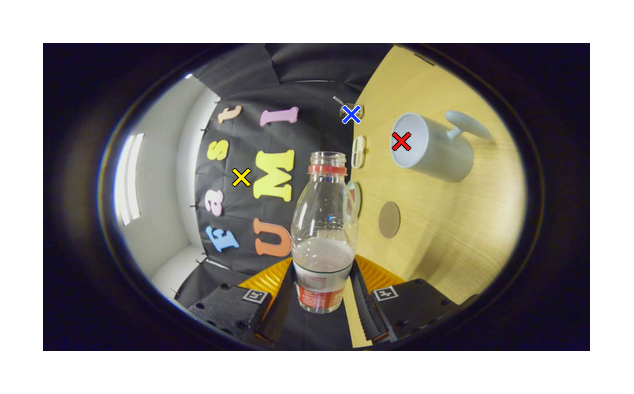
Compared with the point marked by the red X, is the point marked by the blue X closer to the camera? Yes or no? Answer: no
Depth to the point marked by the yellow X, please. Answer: approx. 836 mm
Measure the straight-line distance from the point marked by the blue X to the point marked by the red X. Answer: approx. 545 mm
